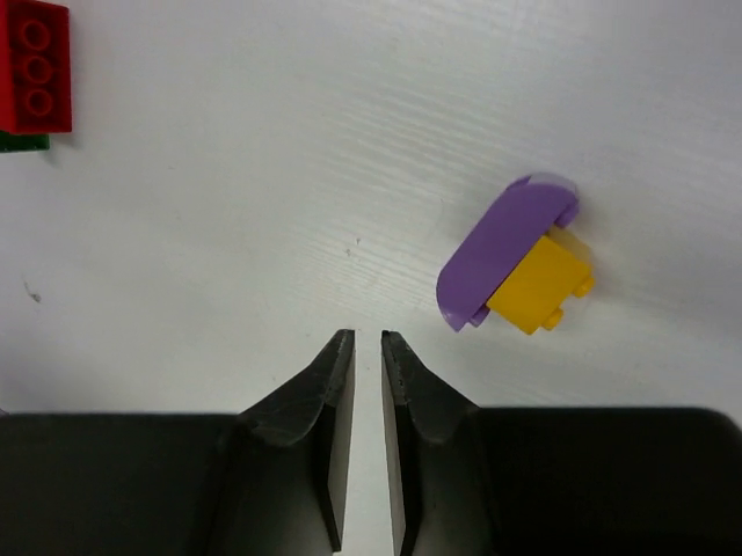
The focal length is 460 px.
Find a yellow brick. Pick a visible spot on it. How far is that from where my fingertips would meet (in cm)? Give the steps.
Where the fingertips would meet: pixel (367, 340), depth ~ 14.9 cm
Yellow brick: pixel (552, 272), depth ~ 14.8 cm
Ahead = object depth - fingertip depth = 14.8 - 14.9 = -0.1 cm
Right of the fingertips ~ 6.0 cm
Down from the fingertips ~ -2.2 cm
Distance = sqrt(ahead**2 + right**2 + down**2) = sqrt((-0.1)**2 + 6.0**2 + (-2.2)**2) = 6.4 cm
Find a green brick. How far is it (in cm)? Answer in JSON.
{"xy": [37, 141], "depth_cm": 25.7}
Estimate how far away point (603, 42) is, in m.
0.15
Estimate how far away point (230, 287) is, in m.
0.24
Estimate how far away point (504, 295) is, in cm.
15.6
